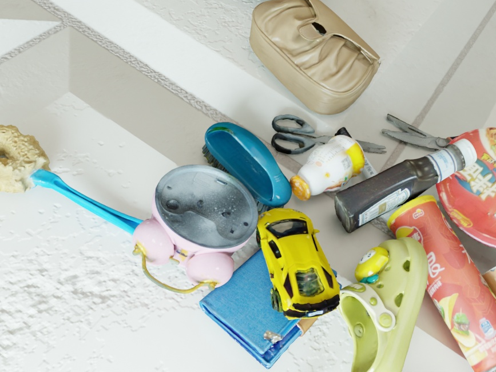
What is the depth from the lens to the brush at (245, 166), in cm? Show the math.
Edge pixels: (209, 127), (287, 202)
Actual size parallel to the image plane ≈ 13.7 cm
Size in pixels = √((287 − 209)² + (202 − 127)²) = 108 px
Focal length ≈ 520 px
Depth = focal length × actual size / size in pixels = 520 × 13.7 / 108 = 66.0 cm
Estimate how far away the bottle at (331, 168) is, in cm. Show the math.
Edge pixels: (292, 192), (360, 146)
Actual size parallel to the image plane ≈ 10.9 cm
Size in pixels = √((360 − 292)² + (192 − 146)²) = 82 px
Depth = focal length × actual size / size in pixels = 520 × 10.9 / 82 = 69.1 cm
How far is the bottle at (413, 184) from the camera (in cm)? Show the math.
Edge pixels: (337, 216), (472, 144)
Actual size parallel to the image plane ≈ 19.8 cm
Size in pixels = √((472 − 337)² + (216 − 144)²) = 153 px
Depth = focal length × actual size / size in pixels = 520 × 19.8 / 153 = 67.3 cm
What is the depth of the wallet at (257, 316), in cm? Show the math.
Edge pixels: (215, 288), (278, 360)
Actual size parallel to the image plane ≈ 10.6 cm
Size in pixels = √((278 − 215)² + (360 − 288)²) = 96 px
Depth = focal length × actual size / size in pixels = 520 × 10.6 / 96 = 57.4 cm
